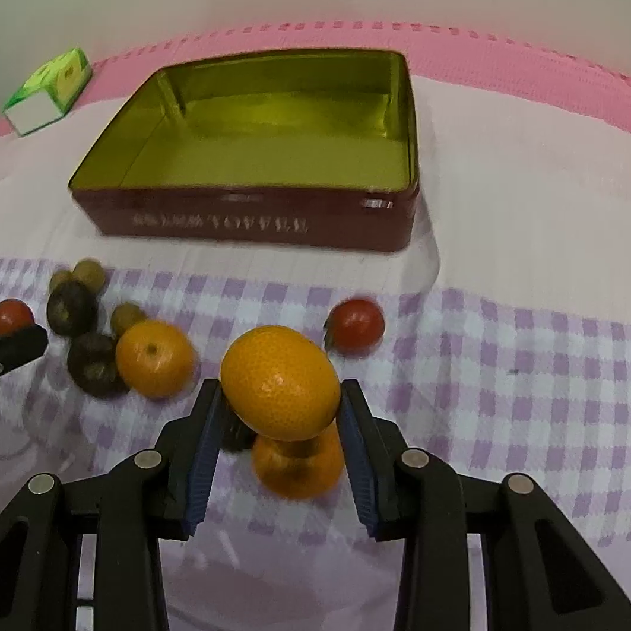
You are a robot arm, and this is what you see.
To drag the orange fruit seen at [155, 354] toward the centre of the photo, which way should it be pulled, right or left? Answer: Right.
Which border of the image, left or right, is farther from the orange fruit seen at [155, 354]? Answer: Right.
